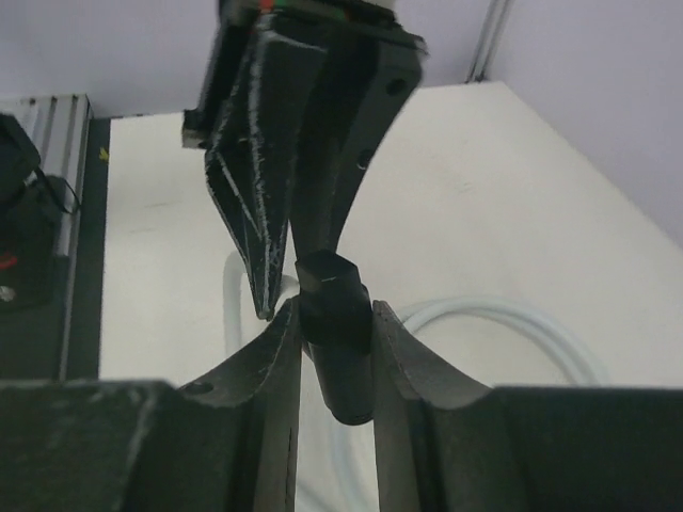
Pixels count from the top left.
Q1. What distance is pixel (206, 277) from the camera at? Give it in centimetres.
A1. 45.1 centimetres

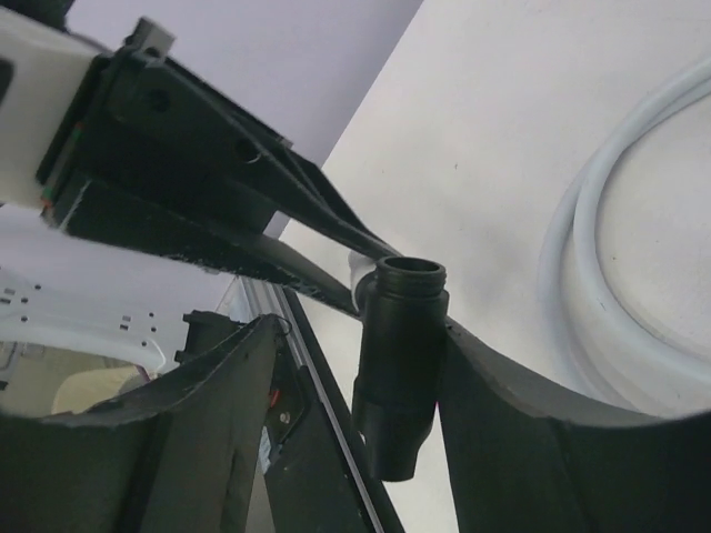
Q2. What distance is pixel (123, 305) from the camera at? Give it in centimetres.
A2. 47.0 centimetres

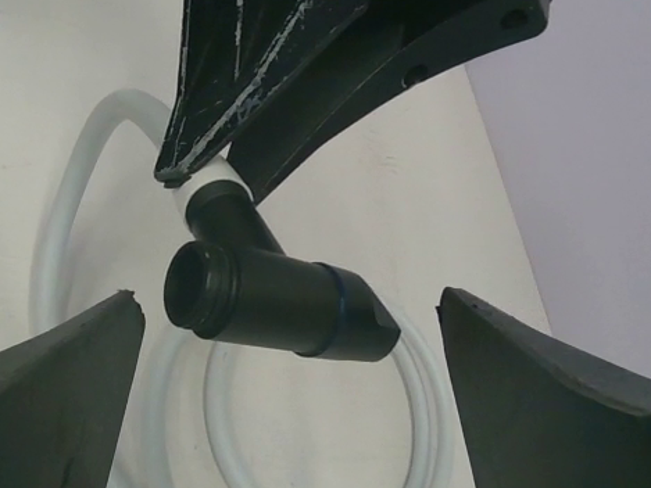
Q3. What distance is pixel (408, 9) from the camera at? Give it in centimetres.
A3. 16.9 centimetres

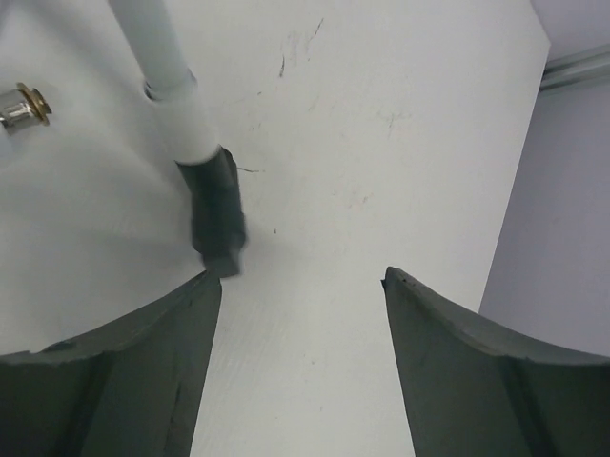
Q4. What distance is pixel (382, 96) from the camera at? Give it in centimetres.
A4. 28.1 centimetres

